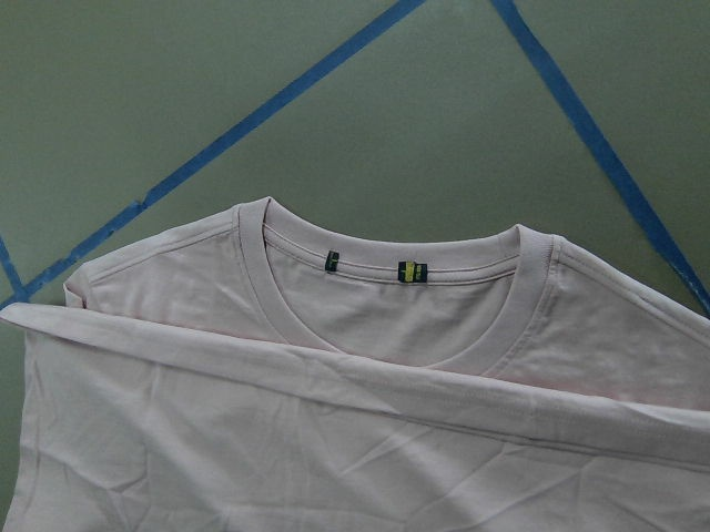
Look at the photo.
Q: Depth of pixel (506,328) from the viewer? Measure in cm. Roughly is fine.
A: about 29 cm
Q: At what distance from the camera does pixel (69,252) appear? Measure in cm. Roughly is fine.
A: about 38 cm
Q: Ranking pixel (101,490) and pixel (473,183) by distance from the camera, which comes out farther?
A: pixel (101,490)
